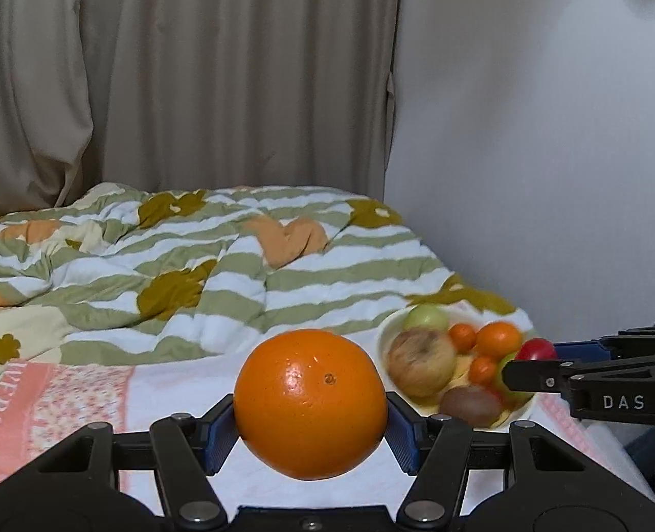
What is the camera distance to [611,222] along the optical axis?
67.4cm

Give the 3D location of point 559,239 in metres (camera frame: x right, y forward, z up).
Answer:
(0.569, 0.820, 0.081)

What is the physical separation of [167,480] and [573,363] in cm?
18.9

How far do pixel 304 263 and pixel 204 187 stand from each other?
2.276 ft

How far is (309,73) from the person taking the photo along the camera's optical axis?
51.97 inches

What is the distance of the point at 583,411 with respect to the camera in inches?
5.25

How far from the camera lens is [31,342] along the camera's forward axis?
1.870ft

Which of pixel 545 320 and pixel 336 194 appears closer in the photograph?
pixel 545 320

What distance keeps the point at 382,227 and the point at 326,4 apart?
0.879 meters

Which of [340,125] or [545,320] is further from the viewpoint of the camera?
[340,125]

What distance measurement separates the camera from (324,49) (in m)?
1.297

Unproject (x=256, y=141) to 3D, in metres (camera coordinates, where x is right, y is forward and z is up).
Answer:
(-0.263, 1.398, 0.480)

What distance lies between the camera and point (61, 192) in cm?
109.6

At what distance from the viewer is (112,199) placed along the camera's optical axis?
1.090 metres

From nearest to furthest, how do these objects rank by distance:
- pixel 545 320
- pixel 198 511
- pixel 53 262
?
pixel 198 511 < pixel 53 262 < pixel 545 320

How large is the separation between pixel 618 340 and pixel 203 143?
1.402 meters

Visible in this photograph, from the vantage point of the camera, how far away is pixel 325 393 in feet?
0.383
